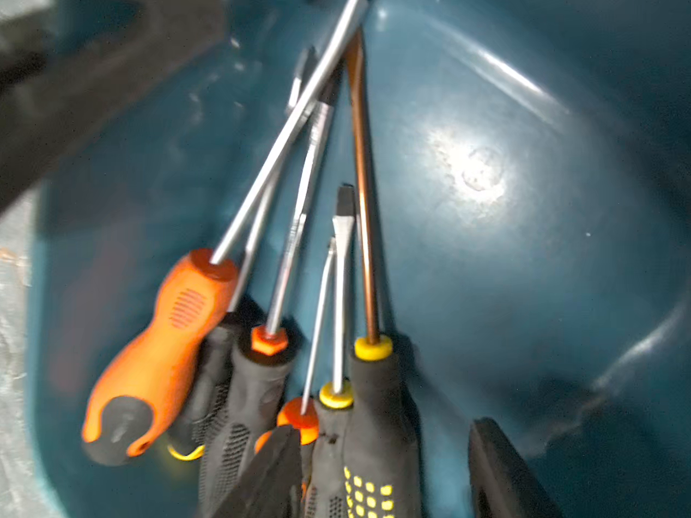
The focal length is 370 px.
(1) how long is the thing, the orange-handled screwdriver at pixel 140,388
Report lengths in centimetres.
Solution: ~9.5 cm
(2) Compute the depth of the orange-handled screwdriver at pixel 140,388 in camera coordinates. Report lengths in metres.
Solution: ~0.134 m
